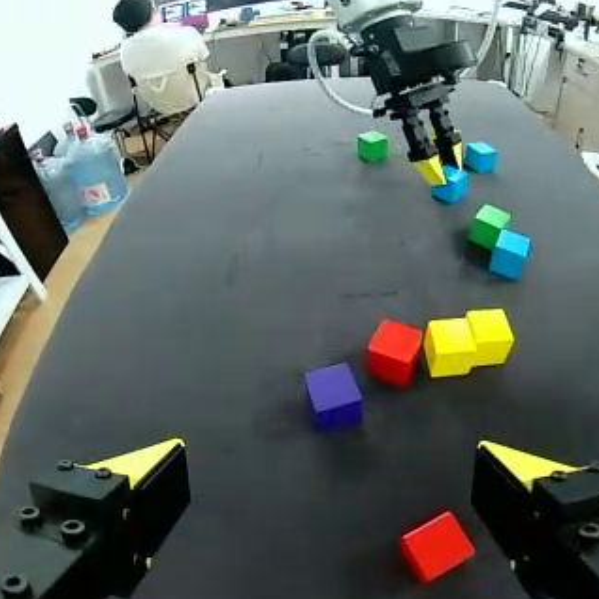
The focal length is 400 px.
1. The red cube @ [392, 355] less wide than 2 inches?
yes
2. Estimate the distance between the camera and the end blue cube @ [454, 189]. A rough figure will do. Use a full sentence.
The estimated depth of the end blue cube @ [454, 189] from the camera is 16 inches.
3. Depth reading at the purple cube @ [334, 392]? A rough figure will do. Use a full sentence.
The z-distance from the camera to the purple cube @ [334, 392] is 10 inches.
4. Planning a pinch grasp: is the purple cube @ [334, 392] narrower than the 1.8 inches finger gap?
yes
